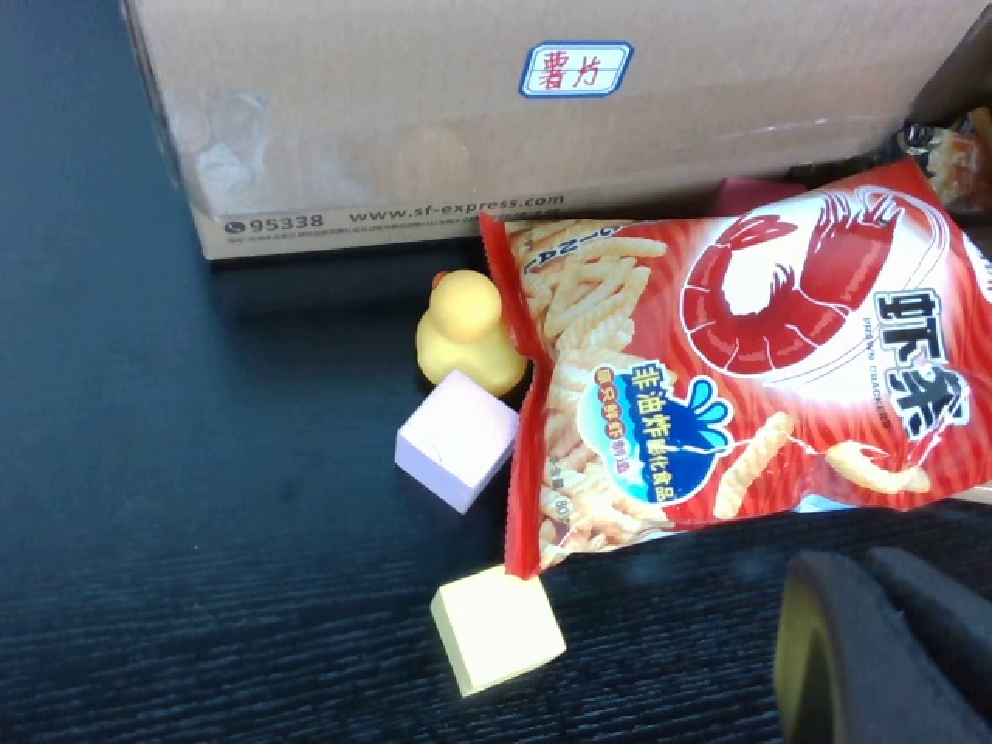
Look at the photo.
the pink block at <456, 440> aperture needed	1.5 in
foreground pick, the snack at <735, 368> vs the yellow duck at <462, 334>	the snack
